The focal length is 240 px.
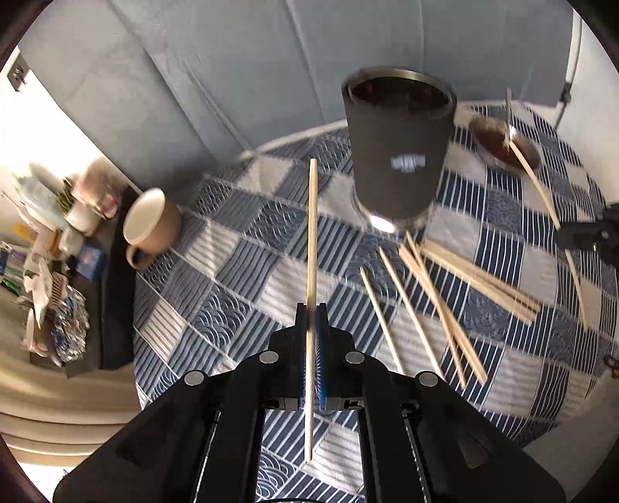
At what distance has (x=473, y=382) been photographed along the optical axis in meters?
0.193

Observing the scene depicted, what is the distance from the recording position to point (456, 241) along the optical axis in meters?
0.267

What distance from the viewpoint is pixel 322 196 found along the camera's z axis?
33.5 centimetres

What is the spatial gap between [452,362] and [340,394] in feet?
0.723

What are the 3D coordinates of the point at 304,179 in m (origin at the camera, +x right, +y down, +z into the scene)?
(-0.007, -0.110, 0.354)

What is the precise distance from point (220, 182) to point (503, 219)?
18.35 inches

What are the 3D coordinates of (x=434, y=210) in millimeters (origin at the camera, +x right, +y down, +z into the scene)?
(171, -57, 293)

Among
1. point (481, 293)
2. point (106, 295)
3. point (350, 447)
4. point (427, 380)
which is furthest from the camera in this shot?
point (106, 295)

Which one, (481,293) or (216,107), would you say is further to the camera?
(216,107)

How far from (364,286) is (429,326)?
0.091 m

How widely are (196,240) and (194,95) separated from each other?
0.742 feet

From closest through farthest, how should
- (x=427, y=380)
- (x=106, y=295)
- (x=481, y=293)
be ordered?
(x=427, y=380) → (x=481, y=293) → (x=106, y=295)

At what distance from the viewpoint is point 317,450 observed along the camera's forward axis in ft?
0.643

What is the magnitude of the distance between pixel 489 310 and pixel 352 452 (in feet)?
0.750

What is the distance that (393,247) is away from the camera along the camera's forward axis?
0.282m

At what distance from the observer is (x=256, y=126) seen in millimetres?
356

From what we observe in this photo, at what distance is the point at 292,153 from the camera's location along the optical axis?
386 millimetres

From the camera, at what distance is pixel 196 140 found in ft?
1.124

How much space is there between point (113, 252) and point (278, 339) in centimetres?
37.6

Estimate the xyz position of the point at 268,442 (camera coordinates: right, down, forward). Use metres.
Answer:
(-0.047, 0.221, 0.208)

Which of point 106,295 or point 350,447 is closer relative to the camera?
point 350,447

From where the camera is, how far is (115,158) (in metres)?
0.302

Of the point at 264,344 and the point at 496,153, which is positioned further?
the point at 496,153
